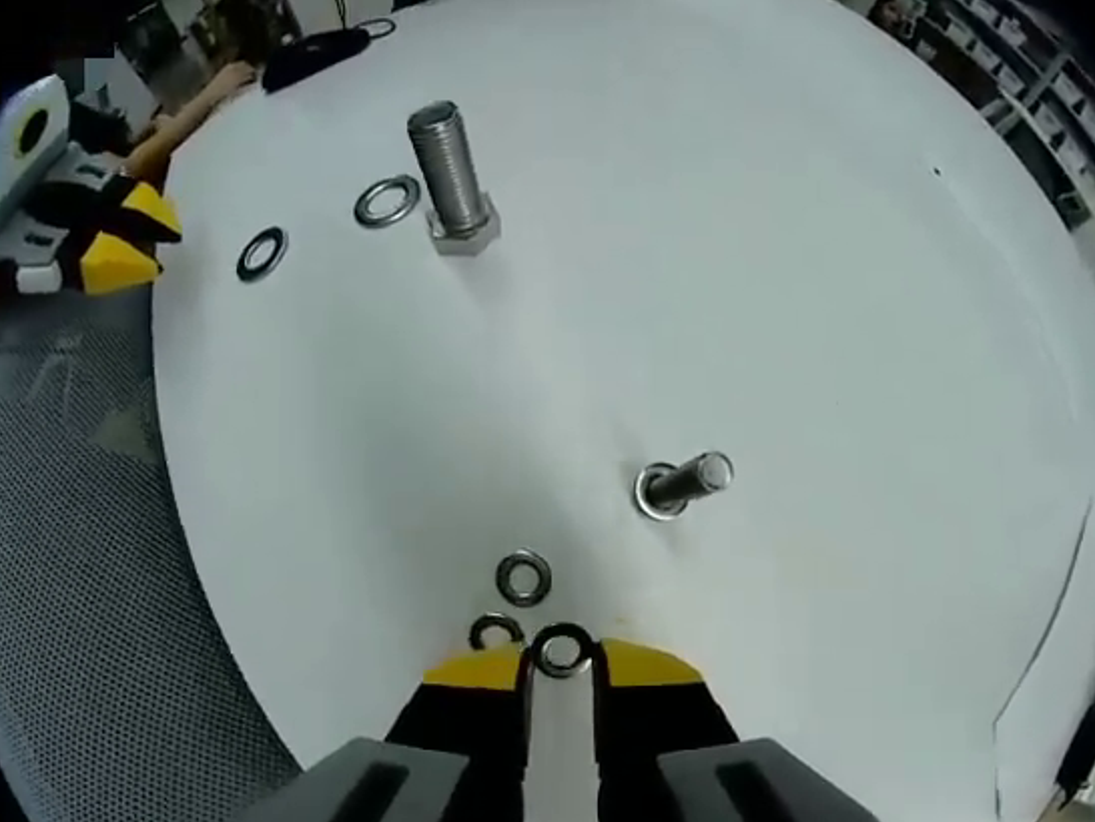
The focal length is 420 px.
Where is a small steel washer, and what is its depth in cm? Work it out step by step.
Location: (526, 560)
Edges: (496, 578), (550, 578)
Span in the image = 550 − 496 = 54 px
Real span ≈ 1.9 cm
Depth = focal length × real span / span in the image = 420 × 1.9 / 54 = 14.8 cm
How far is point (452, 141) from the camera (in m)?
0.113
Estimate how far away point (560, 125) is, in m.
0.182
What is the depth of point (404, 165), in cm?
18.2
